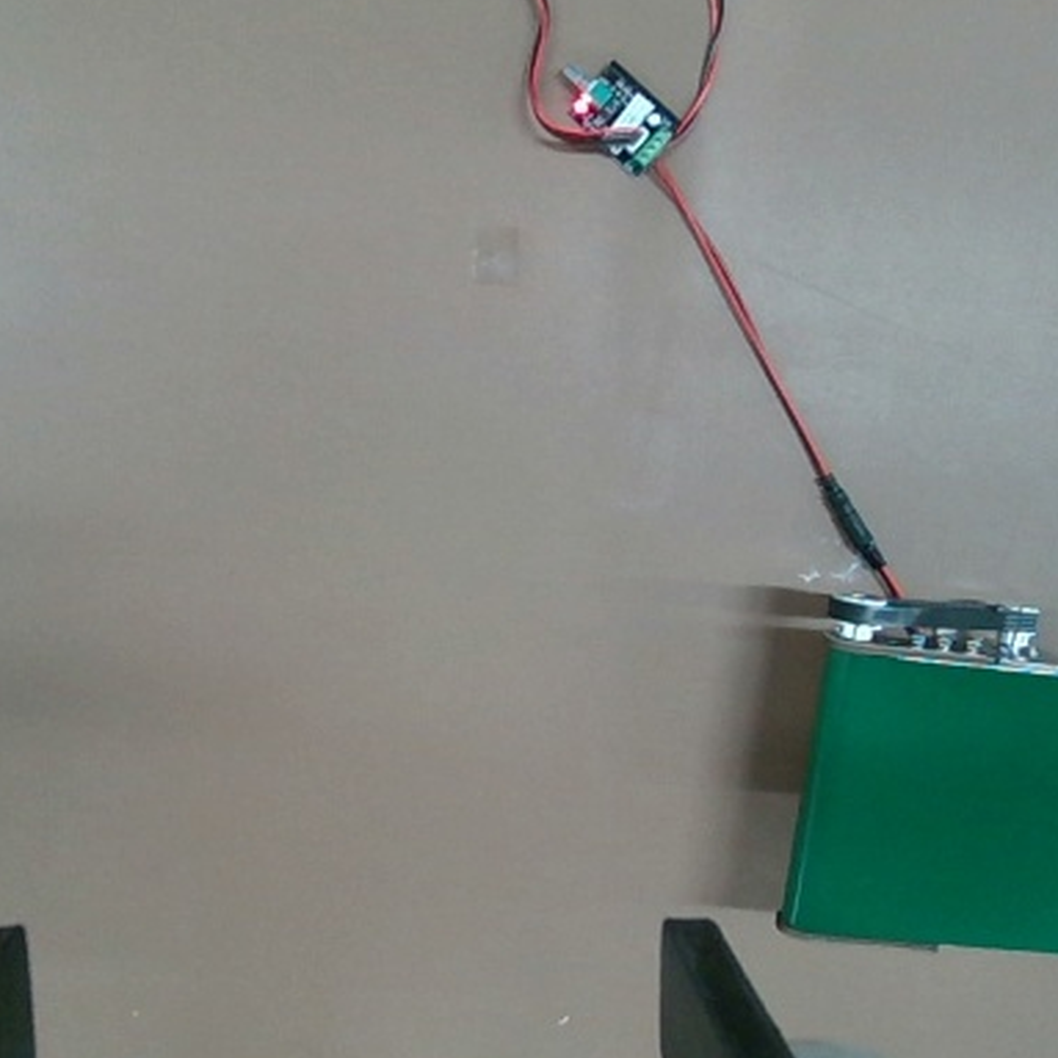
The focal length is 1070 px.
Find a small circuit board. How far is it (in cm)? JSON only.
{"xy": [617, 103], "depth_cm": 54.3}
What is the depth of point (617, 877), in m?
0.615
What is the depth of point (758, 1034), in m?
0.117
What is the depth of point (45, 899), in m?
0.606
